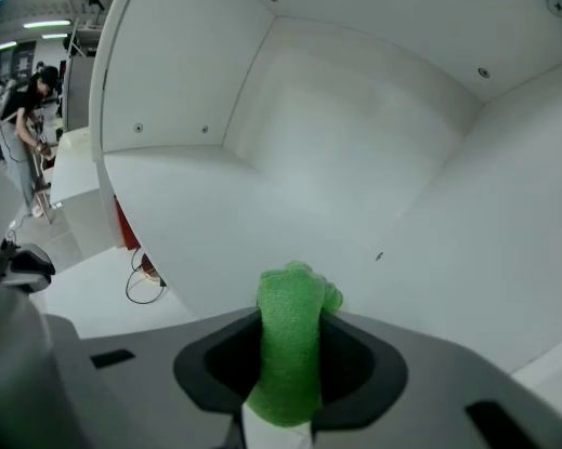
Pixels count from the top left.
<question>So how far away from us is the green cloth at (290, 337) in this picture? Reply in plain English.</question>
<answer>The camera is 3.1 in from the green cloth at (290, 337).</answer>
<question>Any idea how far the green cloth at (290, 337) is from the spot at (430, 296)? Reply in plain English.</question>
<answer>3.7 in</answer>
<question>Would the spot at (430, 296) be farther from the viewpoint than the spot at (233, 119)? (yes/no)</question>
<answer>no</answer>
